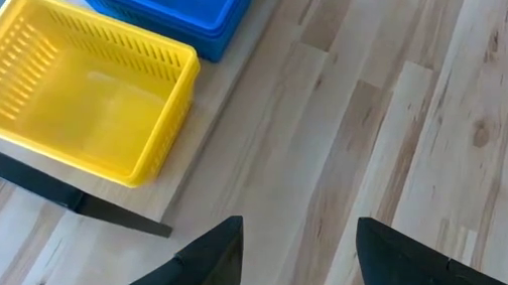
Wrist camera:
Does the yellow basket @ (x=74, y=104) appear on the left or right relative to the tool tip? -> left
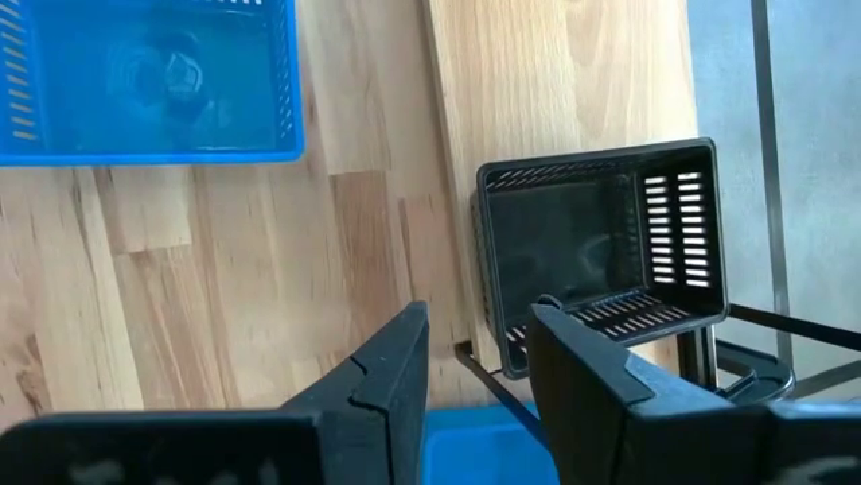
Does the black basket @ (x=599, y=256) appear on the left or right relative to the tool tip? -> right
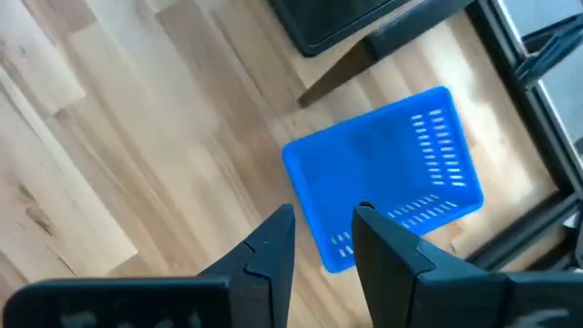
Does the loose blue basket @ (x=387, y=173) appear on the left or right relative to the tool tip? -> right
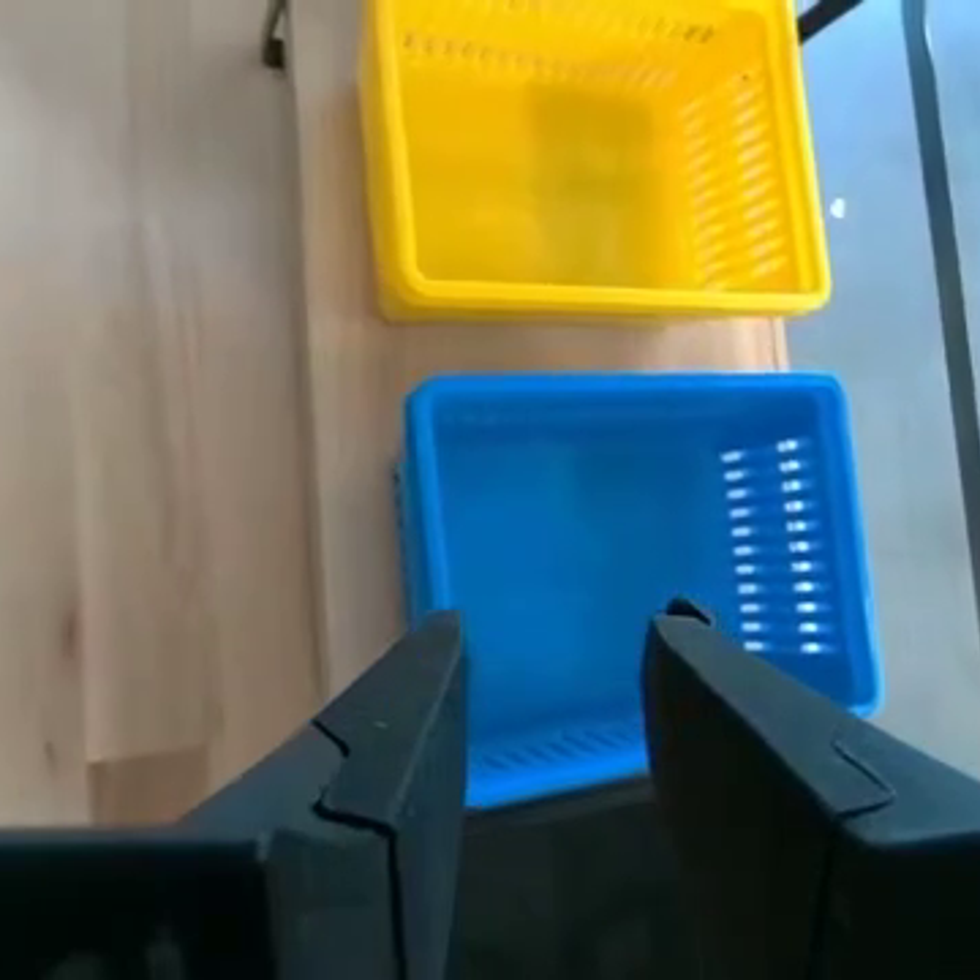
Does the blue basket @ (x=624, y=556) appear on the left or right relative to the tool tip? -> right
